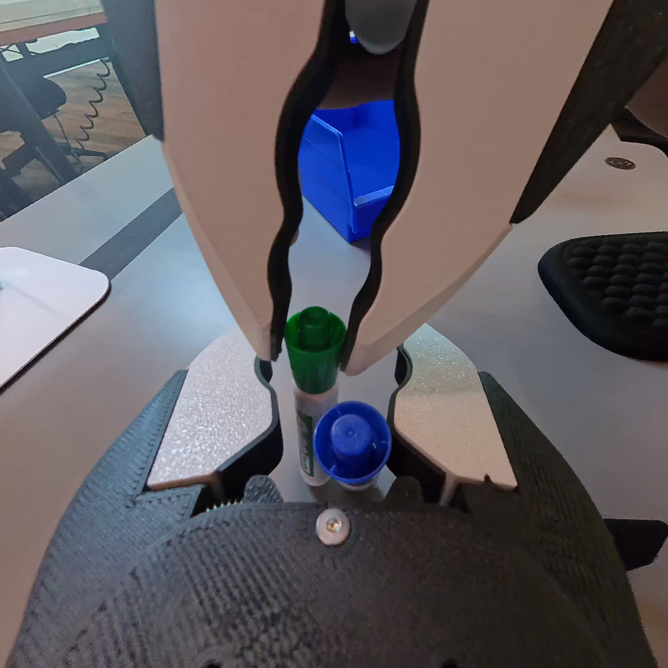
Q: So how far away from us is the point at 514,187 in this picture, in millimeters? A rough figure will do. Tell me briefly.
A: Close to 53 mm.
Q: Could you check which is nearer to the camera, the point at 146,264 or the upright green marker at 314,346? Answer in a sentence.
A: It's the upright green marker at 314,346.
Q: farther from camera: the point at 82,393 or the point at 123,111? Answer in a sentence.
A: That's the point at 123,111.
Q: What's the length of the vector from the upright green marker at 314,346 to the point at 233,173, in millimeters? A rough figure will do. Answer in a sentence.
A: They're about 47 mm apart.
